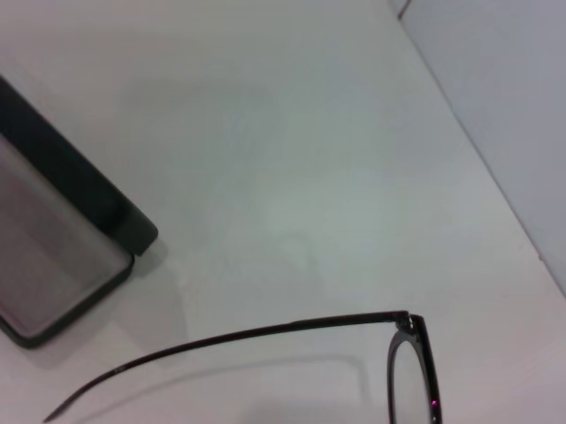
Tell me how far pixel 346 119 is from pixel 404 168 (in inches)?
2.42

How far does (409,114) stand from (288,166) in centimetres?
14.2

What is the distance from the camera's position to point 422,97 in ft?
1.601

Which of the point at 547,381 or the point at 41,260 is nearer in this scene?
the point at 41,260

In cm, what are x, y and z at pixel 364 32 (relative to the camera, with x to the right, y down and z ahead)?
(7.1, -16.9, 50.2)

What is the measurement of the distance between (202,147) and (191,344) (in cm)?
13.7

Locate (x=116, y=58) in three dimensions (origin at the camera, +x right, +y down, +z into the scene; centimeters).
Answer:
(-12.0, -10.8, 37.6)

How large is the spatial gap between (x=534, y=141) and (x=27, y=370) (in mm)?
381

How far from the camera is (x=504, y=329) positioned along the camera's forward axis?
38.9 centimetres

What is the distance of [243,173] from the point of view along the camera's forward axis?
37.0cm

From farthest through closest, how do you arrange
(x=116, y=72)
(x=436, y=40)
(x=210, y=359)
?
(x=436, y=40), (x=116, y=72), (x=210, y=359)

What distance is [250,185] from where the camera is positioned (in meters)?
0.367

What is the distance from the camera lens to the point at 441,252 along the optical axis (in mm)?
403

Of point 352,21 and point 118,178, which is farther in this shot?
point 352,21

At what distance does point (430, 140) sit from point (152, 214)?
252mm

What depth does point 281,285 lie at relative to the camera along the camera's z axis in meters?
0.338

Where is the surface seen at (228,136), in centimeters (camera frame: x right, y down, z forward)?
(-4.3, -5.5, 38.1)

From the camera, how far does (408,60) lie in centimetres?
50.7

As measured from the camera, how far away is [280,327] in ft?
1.065

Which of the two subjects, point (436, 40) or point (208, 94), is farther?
point (436, 40)

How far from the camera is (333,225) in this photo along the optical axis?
37.7 cm

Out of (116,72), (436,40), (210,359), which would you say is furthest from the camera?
(436,40)
